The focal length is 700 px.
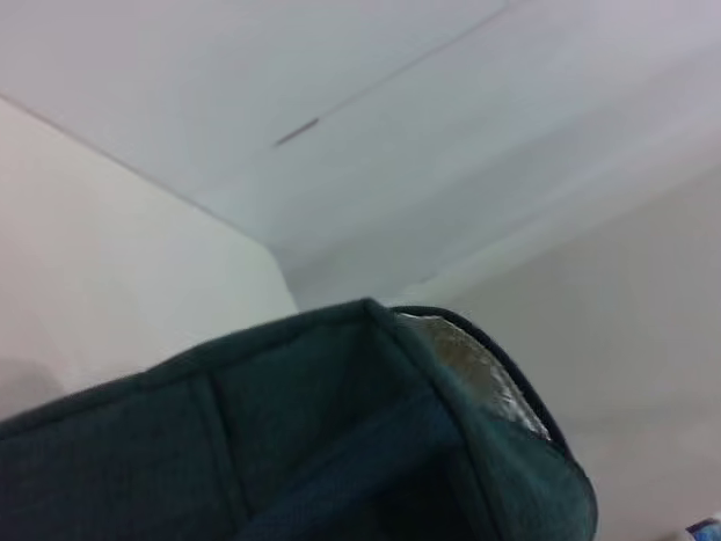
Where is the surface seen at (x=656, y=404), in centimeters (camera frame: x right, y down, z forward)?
(60.2, 27.4, 145.3)

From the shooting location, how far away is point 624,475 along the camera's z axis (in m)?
1.45

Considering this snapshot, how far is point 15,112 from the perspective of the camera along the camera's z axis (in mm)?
442

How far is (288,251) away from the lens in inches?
34.79

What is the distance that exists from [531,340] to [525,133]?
2.414ft

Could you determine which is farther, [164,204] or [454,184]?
[454,184]

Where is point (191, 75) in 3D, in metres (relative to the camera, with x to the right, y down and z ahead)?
(-0.117, -0.136, 0.494)

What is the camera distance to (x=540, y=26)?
0.62 meters

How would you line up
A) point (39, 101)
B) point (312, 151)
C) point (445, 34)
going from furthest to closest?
point (312, 151) > point (445, 34) > point (39, 101)

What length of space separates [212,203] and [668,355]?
111.5cm

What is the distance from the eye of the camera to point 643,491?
1446mm

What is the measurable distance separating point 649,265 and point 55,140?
127.7 cm

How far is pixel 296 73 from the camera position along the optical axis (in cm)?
54.1

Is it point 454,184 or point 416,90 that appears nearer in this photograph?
point 416,90

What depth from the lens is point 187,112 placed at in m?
0.53

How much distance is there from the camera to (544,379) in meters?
1.48

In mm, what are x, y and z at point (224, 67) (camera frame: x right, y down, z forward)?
(-96, -143, 499)

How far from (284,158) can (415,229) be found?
0.38 meters

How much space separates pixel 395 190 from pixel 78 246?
0.47 meters

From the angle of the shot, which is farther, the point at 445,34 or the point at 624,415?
the point at 624,415

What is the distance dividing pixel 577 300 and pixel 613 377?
17.2 cm

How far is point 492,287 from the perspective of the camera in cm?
150.5

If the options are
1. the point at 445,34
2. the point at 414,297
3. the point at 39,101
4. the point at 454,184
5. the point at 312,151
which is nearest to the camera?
the point at 39,101
